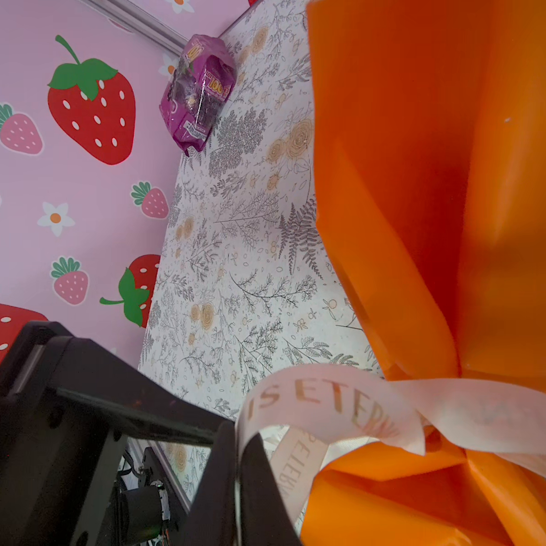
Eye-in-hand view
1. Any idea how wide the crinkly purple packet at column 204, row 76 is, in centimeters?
10.5 cm.
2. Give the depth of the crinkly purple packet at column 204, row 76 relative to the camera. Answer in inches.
19.6 in.
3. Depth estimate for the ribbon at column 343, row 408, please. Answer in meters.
0.097 m.
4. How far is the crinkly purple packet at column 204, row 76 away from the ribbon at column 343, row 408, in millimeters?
526 mm.
